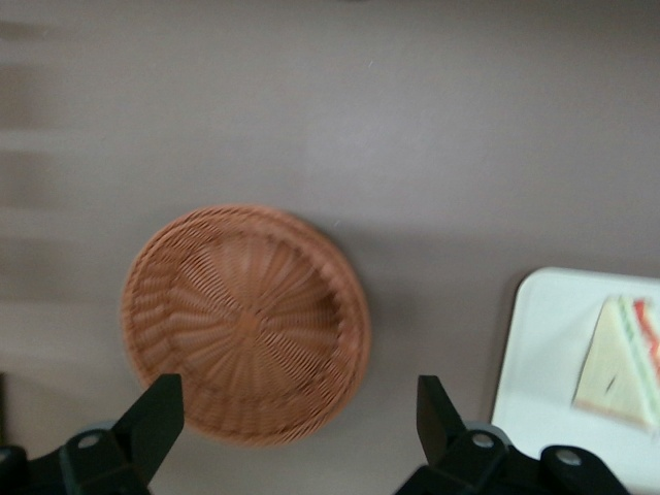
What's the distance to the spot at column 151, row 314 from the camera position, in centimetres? 48.8 centimeters
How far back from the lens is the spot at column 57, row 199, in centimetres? 50.8 centimeters
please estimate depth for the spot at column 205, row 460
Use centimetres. 55.6 centimeters
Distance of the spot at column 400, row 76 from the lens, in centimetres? 44.7 centimeters
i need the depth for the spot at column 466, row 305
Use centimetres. 48.7 centimeters
